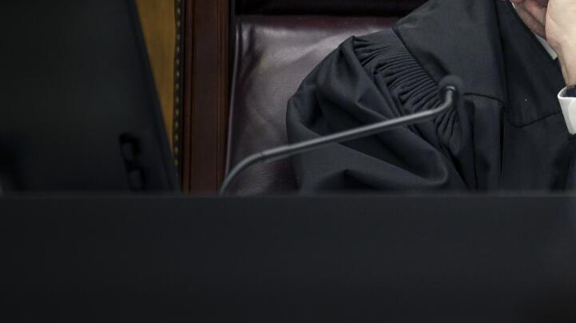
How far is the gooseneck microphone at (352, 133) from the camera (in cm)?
536.0
